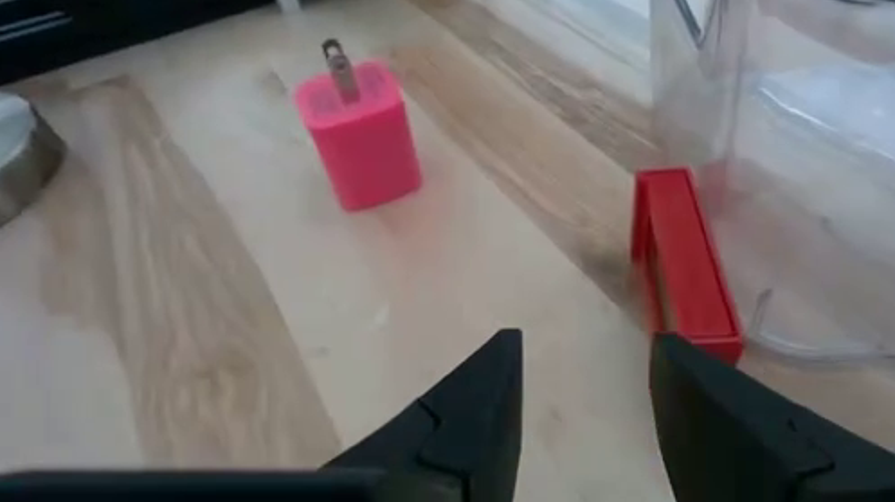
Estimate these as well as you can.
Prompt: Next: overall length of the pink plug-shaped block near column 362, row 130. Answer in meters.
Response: around 0.057m

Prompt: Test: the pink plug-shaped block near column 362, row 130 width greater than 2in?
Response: No.

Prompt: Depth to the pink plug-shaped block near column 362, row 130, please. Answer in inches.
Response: Its depth is about 7.8in.

